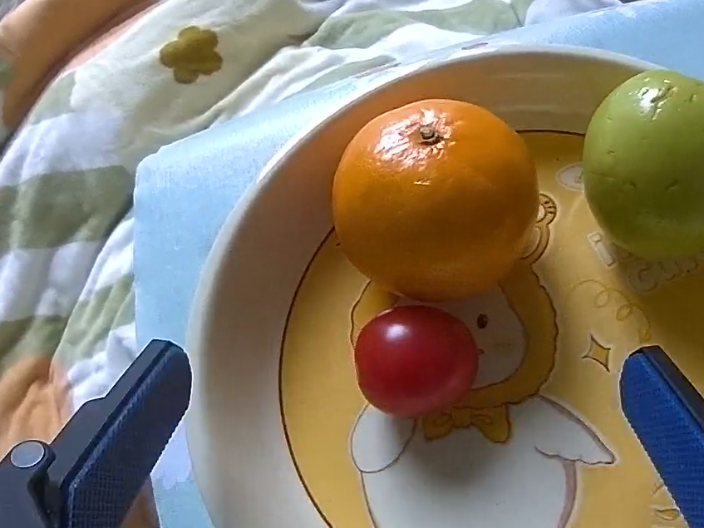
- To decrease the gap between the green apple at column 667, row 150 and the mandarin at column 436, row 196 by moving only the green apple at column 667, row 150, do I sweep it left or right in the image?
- left
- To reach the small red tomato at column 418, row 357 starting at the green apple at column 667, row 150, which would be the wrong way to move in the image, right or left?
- right
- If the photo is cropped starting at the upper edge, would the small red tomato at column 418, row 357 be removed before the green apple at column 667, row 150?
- no
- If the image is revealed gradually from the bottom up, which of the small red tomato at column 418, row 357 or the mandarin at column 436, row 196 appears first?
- the small red tomato
